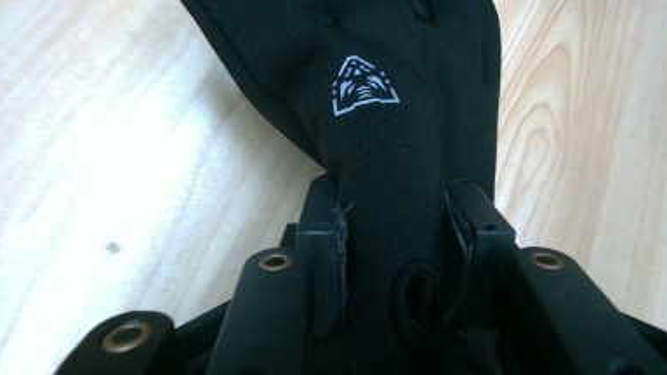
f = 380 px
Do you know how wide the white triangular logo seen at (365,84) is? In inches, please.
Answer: 0.6 inches
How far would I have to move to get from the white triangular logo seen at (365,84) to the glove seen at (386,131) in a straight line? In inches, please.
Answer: 0.6 inches
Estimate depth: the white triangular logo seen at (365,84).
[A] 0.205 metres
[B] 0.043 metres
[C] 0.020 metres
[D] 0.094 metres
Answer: [D]
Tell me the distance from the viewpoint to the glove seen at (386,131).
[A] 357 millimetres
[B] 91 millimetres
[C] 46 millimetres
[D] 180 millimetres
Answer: [B]
